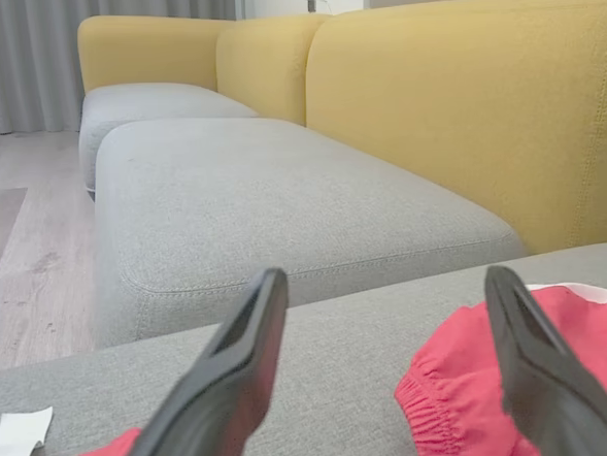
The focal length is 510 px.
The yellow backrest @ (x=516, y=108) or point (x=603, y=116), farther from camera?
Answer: yellow backrest @ (x=516, y=108)
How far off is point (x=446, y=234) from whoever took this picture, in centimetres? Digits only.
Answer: 66.7
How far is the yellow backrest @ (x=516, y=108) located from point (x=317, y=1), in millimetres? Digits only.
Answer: 1656
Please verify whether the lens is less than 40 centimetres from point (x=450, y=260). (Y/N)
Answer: N
